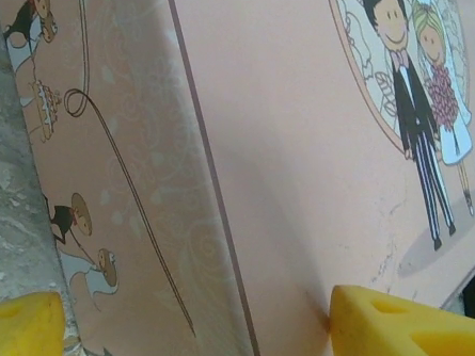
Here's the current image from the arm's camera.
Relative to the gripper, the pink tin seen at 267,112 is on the right.
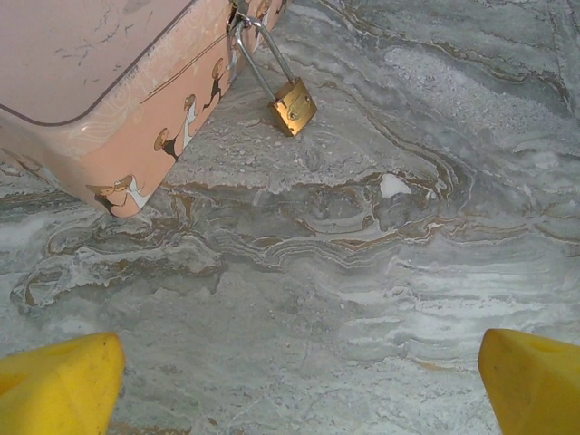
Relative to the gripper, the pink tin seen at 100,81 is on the left.
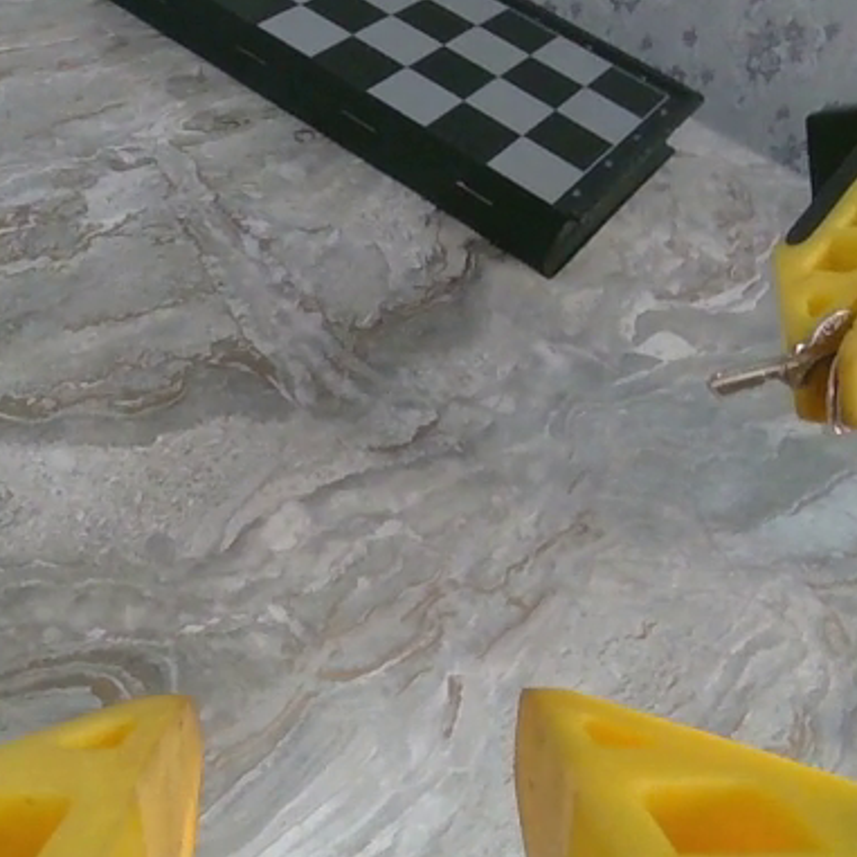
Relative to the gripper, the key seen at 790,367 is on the right.
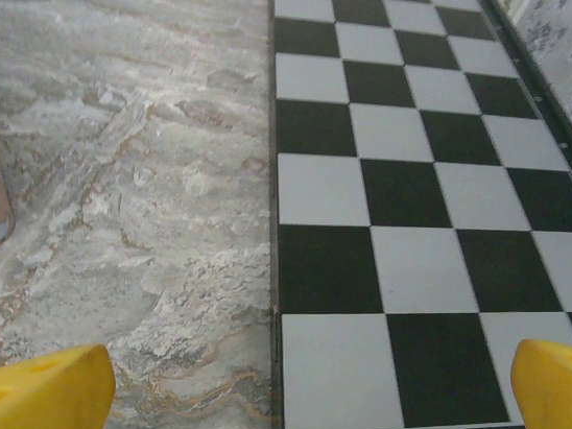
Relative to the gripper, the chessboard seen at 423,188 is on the right.
